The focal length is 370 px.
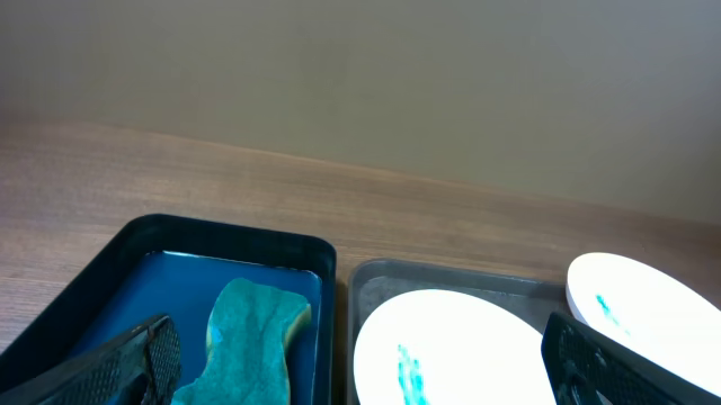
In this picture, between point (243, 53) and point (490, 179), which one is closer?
point (243, 53)

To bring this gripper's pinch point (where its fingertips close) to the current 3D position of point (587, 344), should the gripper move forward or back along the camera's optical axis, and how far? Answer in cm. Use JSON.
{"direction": "back", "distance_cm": 1.8}

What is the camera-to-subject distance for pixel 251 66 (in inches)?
20.97

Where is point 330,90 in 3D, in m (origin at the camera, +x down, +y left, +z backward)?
(-0.173, 0.049, -0.558)

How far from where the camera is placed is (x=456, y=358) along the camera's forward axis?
30.6cm

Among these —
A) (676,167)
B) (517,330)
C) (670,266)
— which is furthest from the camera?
(676,167)

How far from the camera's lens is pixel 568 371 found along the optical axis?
0.274ft

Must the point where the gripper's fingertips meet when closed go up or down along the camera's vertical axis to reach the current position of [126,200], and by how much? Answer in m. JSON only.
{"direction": "up", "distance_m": 0.037}

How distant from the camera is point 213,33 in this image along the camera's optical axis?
50.7 centimetres

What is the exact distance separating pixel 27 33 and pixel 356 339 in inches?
23.51

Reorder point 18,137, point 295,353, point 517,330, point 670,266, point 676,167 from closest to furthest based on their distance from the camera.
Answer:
point 295,353, point 517,330, point 18,137, point 670,266, point 676,167

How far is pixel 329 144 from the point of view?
60.2cm

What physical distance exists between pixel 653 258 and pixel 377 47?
1.723 ft

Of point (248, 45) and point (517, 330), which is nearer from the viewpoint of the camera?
point (517, 330)

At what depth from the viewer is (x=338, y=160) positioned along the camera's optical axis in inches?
24.31

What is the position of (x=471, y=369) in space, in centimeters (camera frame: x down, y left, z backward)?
(13.7, -9.0, -30.1)

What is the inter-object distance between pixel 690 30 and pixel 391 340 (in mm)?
646

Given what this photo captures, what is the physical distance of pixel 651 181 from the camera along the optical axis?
26.75 inches

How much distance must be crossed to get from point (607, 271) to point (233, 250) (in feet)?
1.38

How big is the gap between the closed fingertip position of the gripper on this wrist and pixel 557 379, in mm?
50

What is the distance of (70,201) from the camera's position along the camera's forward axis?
0.39m

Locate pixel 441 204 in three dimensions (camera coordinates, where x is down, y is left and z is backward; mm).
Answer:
(1, -120, -561)

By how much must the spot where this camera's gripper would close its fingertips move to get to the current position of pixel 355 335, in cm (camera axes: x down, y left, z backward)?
(7.7, 0.5, -21.1)

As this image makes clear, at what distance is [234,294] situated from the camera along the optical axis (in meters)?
0.28

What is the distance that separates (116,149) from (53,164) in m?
0.08

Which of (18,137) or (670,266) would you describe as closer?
(18,137)

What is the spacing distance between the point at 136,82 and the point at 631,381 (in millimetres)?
640
